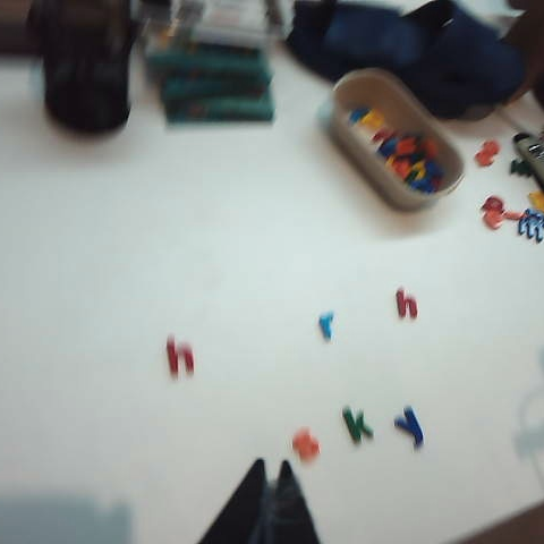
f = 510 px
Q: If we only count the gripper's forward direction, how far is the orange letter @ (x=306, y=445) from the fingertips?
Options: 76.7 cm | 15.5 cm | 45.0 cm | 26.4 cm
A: 26.4 cm
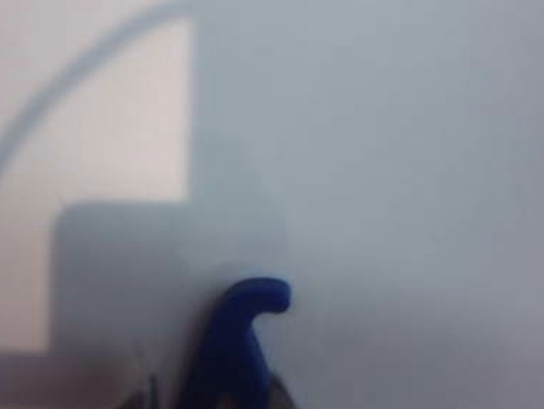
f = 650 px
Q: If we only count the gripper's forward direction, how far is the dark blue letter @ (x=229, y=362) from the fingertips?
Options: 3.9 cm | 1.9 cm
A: 1.9 cm
